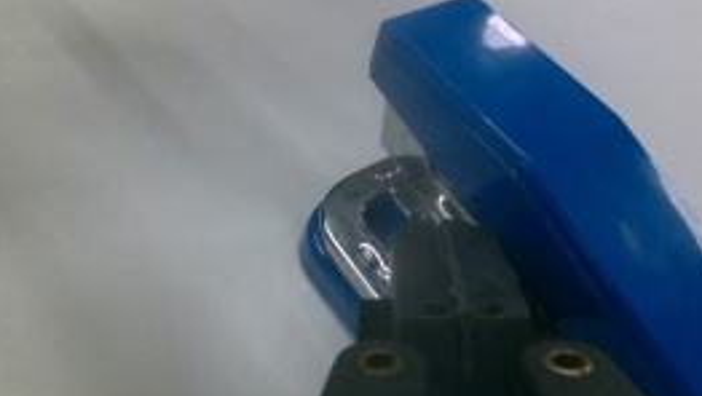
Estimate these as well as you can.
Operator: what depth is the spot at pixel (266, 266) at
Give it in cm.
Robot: I'd say 14.0 cm.
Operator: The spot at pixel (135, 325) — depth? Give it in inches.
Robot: About 5.1 in from the camera.
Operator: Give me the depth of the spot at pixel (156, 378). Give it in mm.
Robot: I'd estimate 121 mm.
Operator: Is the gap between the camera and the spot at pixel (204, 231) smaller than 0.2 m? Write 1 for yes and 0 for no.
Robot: 1
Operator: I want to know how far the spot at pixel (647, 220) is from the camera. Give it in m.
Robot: The spot at pixel (647, 220) sits about 0.085 m away.
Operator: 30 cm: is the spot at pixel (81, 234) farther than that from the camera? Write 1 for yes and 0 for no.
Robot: 0
